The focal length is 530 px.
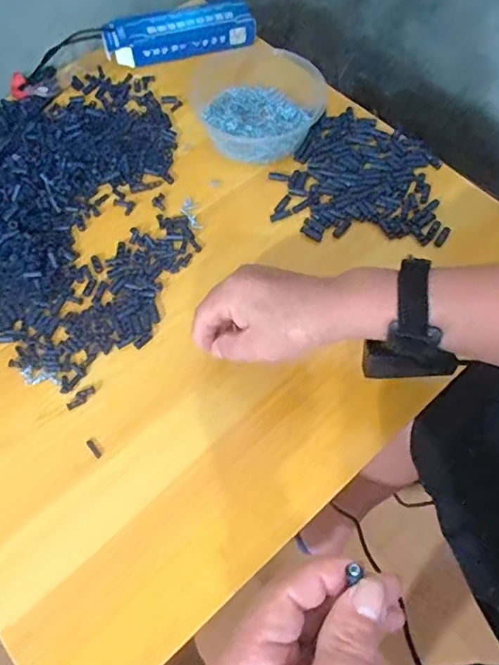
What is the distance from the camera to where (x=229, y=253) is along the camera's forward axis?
0.529 m

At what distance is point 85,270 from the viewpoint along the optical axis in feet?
1.705

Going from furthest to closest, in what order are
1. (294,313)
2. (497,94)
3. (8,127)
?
(497,94) > (8,127) > (294,313)

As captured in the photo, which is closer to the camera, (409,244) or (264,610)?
(264,610)

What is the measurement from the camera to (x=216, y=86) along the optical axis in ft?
2.020

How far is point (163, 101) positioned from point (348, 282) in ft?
1.209

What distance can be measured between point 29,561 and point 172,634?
12.0cm

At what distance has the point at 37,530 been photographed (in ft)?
1.351

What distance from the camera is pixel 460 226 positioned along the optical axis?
1.743 ft

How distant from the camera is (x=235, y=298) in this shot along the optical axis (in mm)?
396

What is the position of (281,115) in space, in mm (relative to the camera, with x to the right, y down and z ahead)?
(36, -241, 588)

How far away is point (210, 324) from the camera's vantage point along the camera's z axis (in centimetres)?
41.8

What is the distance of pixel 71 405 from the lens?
18.13 inches

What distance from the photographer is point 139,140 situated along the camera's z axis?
0.588 metres

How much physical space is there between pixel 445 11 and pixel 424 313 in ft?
2.238

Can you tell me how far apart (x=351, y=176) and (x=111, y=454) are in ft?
1.211

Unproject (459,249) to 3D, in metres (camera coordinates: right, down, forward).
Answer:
(0.207, -0.081, 0.522)

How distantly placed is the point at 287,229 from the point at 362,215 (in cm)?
7.8

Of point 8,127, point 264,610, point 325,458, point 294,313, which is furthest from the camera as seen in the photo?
point 8,127

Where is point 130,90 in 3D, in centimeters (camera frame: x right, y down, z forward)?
(-14.3, -28.9, 63.1)

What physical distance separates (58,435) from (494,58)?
2.720ft

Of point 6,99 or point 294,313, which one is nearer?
point 294,313
